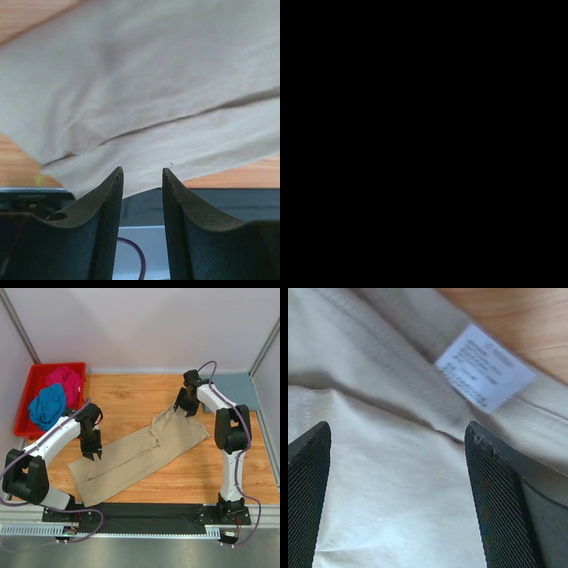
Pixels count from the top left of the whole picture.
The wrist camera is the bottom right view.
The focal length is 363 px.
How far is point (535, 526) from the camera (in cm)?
7.3
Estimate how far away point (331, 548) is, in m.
0.230
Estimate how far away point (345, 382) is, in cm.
16.4
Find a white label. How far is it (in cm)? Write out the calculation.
Pixel: (484, 368)
Endpoints: (452, 343), (512, 396)
Apparent size = √((512 - 452)² + (396 - 343)²) = 80 px
Actual size ≈ 3.3 cm
Depth = focal length × actual size / apparent size = 363 × 3.3 / 80 = 15.0 cm
